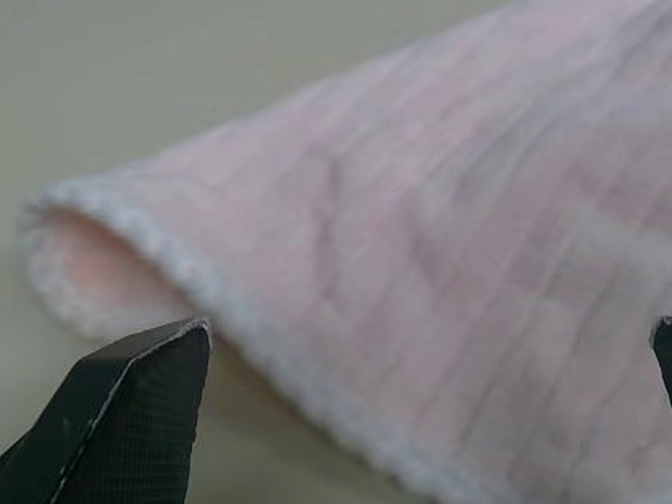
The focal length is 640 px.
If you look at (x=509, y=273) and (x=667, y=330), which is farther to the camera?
(x=509, y=273)

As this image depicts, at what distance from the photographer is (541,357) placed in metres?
0.146

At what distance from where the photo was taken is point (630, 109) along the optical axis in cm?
19.8

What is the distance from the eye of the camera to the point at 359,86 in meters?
0.233

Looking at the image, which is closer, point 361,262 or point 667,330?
point 667,330

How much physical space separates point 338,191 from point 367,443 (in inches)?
3.28

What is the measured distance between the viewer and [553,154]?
0.623 ft

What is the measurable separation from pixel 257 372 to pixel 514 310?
6.5 cm

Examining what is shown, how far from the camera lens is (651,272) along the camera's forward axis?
0.157 metres

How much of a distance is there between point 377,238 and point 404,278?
17 mm

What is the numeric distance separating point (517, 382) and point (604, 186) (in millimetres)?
68

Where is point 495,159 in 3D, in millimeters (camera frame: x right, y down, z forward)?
(48, -28, 193)

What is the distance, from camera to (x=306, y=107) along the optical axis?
22.8cm

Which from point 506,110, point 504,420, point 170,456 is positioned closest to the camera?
point 170,456

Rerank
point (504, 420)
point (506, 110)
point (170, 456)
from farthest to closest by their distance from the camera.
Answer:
point (506, 110)
point (504, 420)
point (170, 456)

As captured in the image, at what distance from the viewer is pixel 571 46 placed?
22.8cm

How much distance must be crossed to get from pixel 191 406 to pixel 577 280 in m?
0.104

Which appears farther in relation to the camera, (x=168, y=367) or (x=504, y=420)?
(x=504, y=420)

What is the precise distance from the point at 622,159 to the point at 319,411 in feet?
0.378

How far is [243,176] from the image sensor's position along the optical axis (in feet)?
0.670

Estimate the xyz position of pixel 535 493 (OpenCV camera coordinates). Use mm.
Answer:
(41, 50, 126)

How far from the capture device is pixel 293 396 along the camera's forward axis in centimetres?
14.9

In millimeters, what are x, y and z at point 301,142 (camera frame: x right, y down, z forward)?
(-11, -36, 215)
